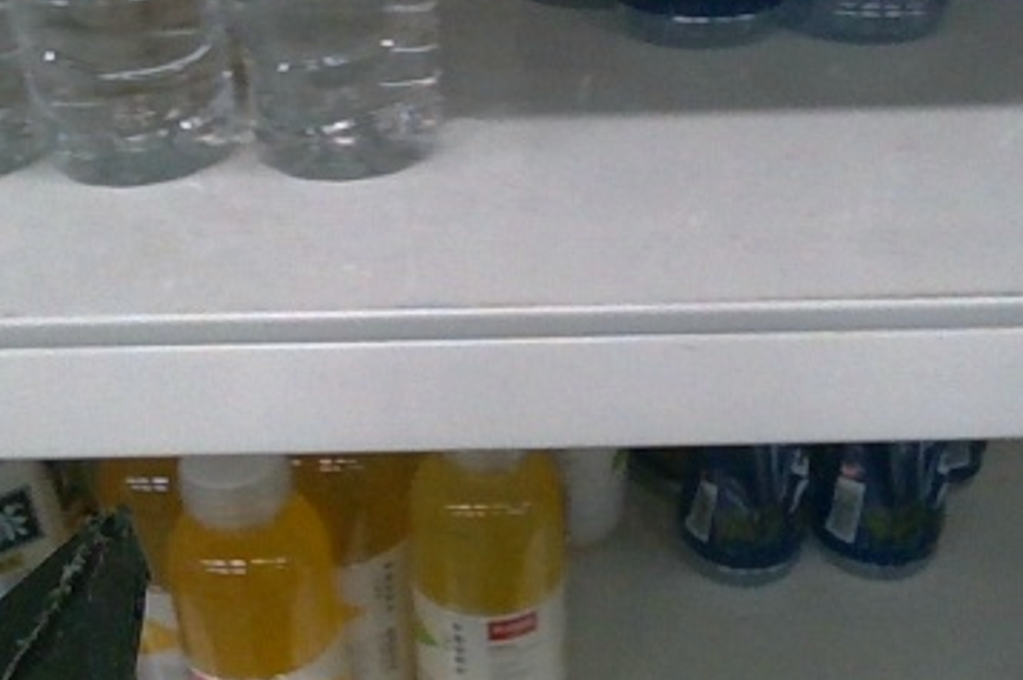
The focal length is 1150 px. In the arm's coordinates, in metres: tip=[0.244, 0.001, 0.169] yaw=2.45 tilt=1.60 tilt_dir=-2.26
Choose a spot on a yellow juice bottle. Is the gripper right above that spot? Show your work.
Yellow juice bottle: pixel (247, 550)
Spot straight below the gripper: below the picture
Gap right in the picture ≈ -0.106 m
Gap up in the picture ≈ 0.249 m
Picture right, in the arm's axes = (cos(yaw), sin(yaw)) = (cos(2.45), sin(2.45)) = (-0.770, 0.638)
Picture up, in the arm's axes = (-sin(yaw), cos(yaw)) = (-0.638, -0.770)
Move = gap right · picture right + gap up · picture up = -0.106 · (-0.770, 0.638) + 0.249 · (-0.638, -0.770) = (-0.077, -0.259) m
Goal = tip + move = (0.244, 0.001) + (-0.077, -0.259) = (0.167, -0.258) m
Length of the move = √((-0.077)² + (-0.259)²) = 0.270 m
Lined up (within 0.02 m)? 0.270 ≥ 0.02, so no
